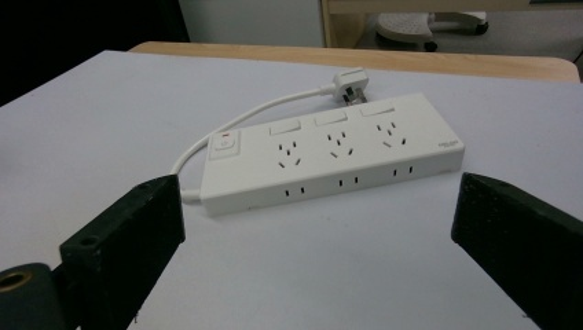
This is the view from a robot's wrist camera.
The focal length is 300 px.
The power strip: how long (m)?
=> Estimated 0.212 m.
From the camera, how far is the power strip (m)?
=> About 0.247 m.
